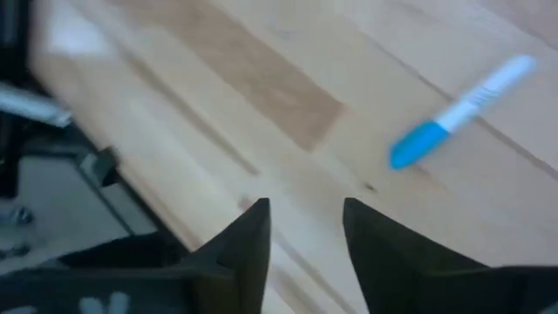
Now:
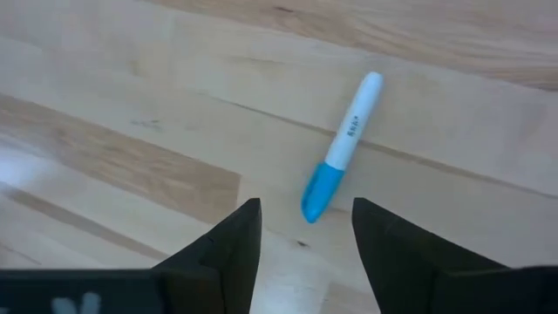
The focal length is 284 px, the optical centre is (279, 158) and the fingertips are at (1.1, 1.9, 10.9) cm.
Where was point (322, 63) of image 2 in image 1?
[479, 32]
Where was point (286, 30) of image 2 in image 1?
out of view
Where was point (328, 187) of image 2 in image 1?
[426, 143]
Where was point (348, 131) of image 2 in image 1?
[474, 101]
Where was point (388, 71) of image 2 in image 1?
[541, 61]
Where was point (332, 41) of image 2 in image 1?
[501, 16]
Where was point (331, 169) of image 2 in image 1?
[438, 129]
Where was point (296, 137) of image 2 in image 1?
[416, 90]
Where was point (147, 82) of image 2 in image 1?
out of view
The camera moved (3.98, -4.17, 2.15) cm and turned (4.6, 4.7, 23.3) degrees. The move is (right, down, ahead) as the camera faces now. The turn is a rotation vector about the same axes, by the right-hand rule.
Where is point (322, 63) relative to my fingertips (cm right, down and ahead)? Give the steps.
In image 1: (479, 32)
Lens distortion: small
With the camera's turn undone = (479, 32) rotated by (-4.6, -4.7, -23.3) degrees = (385, 5)
Disparity in x = 385 - 322 = 63 px
Pixels from centre = 385 - 279 = 106 px
Depth = (focal length × move right - pixels from centre × move ahead) / disparity = (284 × 3.98 - 106 × 2.15) / 63 = (1130.32 - 227.9) / 63 = 902.42 / 63 = 14.3 cm
Right of the camera = (x - centre x) × depth / focal length = (322 - 279) × 14.3 / 284 = 2.2 cm
Down from the camera = (y - centre y) × depth / focal length = (63 - 158) × 14.3 / 284 = -4.8 cm
From the fingertips = (right, down, depth) - fingertips = (2.2, -4.8, 14.3) - (1.1, 1.9, 10.9) = (1.1, -6.7, 3.4) cm
Between the fingers? no
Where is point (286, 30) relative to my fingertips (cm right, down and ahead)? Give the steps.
In image 1: out of view, so can't triangulate
Estimated depth ≈ 14.3 cm
Right of the camera = (x - centre x) × depth / focal length = (286 - 279) × 14.3 / 284 = 0.4 cm
Down from the camera = (y - centre y) × depth / focal length = (30 - 158) × 14.3 / 284 = -6.4 cm
From the fingertips = (right, down, depth) - fingertips = (0.4, -6.4, 14.3) - (1.1, 1.9, 10.9) = (-0.7, -8.3, 3.4) cm
Between the fingers? no
